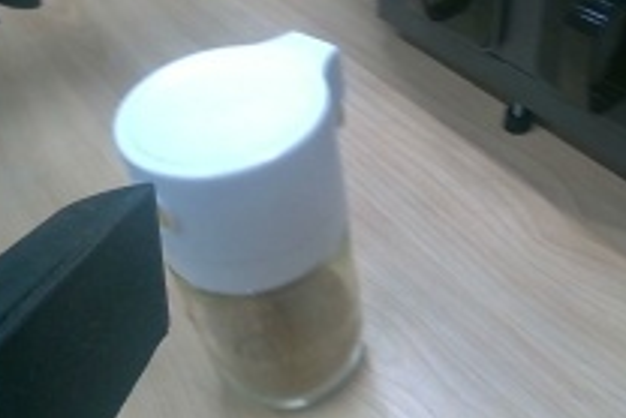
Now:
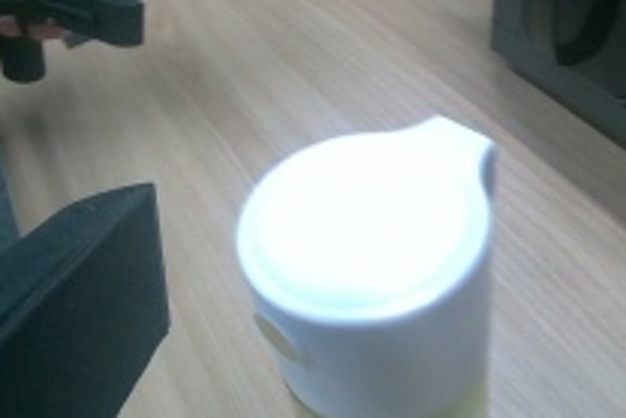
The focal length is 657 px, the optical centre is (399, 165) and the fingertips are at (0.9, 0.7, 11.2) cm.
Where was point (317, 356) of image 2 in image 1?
[186, 218]
